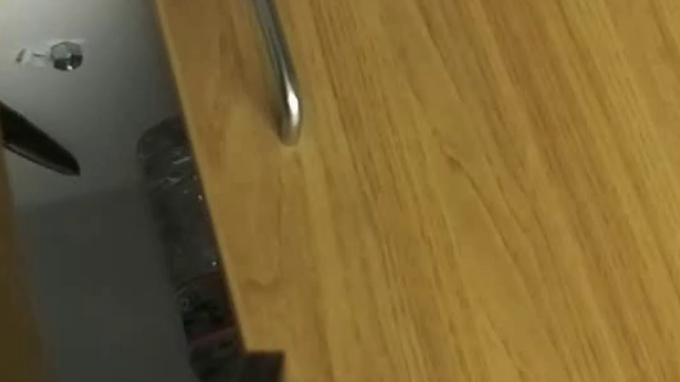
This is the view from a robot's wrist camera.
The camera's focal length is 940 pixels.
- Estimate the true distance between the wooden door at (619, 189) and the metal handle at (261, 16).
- approximately 15.4 cm
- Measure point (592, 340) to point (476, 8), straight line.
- approximately 14.5 cm
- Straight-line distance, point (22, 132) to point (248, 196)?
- approximately 24.5 cm
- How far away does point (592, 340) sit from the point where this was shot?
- approximately 34.7 cm
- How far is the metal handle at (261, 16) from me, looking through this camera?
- approximately 35.2 cm
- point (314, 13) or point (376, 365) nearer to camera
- point (376, 365)
